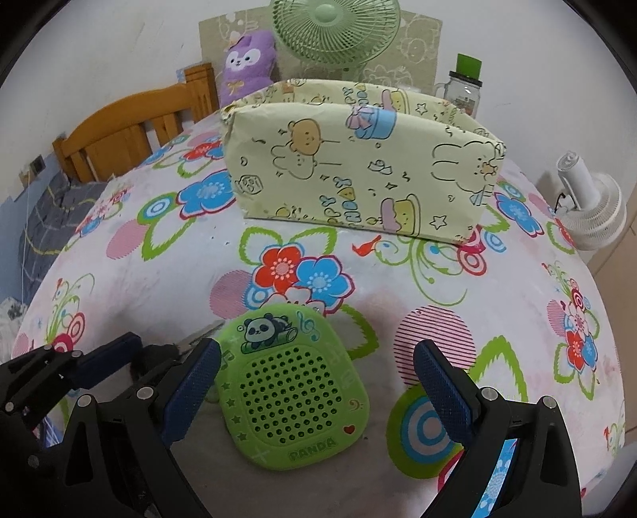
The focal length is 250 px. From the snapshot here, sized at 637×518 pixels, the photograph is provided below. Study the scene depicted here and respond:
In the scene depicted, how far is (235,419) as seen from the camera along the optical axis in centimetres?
10.0

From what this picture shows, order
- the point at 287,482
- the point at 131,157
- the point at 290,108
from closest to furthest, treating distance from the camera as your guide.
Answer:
the point at 287,482, the point at 290,108, the point at 131,157

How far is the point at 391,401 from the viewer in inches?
4.46

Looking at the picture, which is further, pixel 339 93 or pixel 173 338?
pixel 339 93

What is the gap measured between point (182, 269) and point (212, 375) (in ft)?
0.338

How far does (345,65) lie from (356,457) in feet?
1.595

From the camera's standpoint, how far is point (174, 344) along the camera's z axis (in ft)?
0.425

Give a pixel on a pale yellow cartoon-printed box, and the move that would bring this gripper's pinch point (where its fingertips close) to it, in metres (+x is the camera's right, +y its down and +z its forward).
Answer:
(358, 175), offset (0.026, -0.100, 0.020)

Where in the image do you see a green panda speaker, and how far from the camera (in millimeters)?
(294,394), 110 millimeters

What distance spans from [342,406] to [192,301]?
0.385 ft

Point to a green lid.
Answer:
(469, 67)

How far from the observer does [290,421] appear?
101 millimetres

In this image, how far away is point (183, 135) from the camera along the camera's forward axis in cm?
38.5

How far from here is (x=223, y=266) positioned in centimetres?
17.1

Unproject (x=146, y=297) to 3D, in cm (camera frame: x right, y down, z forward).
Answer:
(-13.0, 1.9, 15.3)

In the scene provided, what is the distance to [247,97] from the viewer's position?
153 mm

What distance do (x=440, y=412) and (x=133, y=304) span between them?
0.675 feet

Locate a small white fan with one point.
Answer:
(593, 207)

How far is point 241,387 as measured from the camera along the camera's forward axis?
0.366 feet

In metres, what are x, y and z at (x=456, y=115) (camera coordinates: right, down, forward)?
(0.135, -0.152, 0.173)

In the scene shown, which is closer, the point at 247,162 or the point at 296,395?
the point at 296,395
